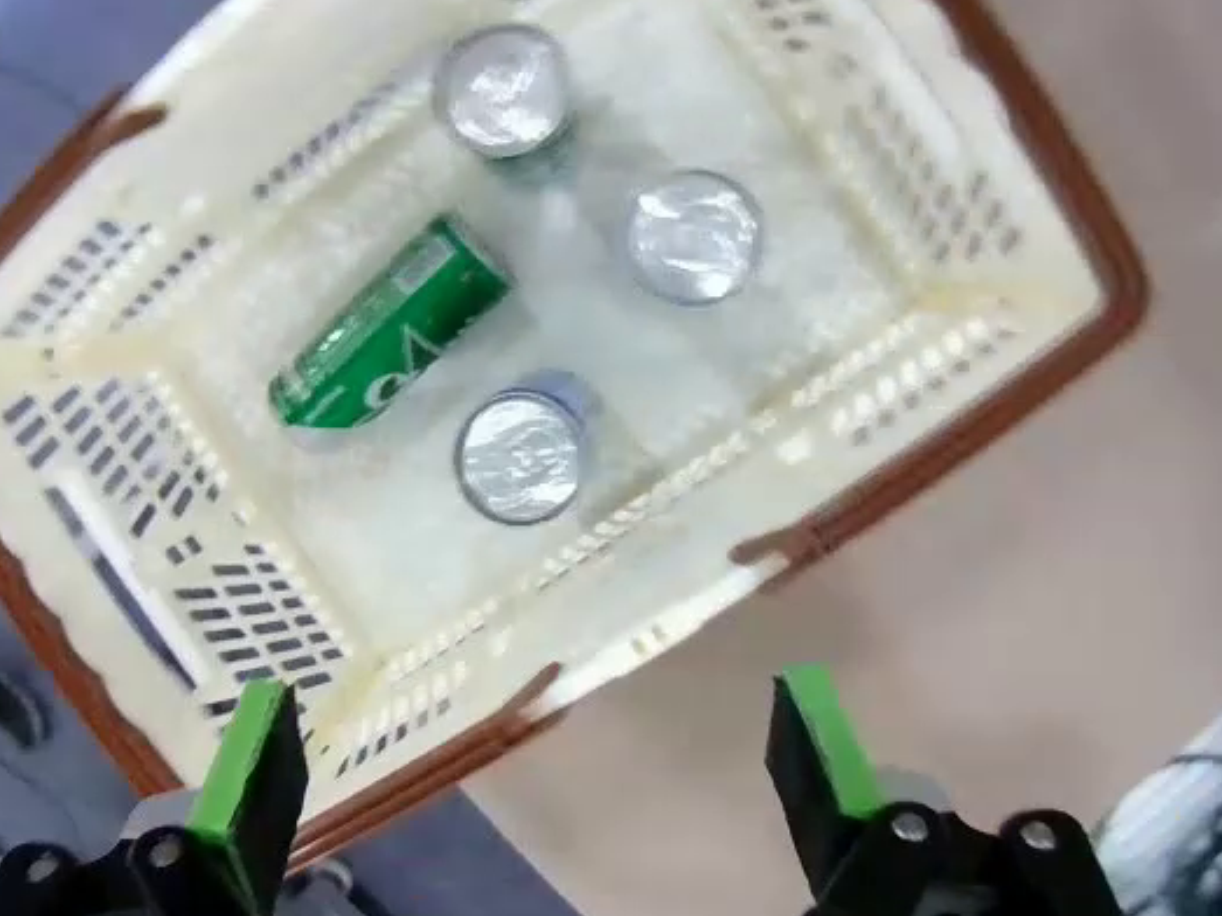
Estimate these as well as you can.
How wide is the green can at (391,325) from the gripper's point of view?
a: 18 cm
b: 9 cm
c: 5 cm
c
I'm curious how long the green can at (391,325) is.
a: 17 cm
b: 25 cm
c: 12 cm
d: 35 cm
c
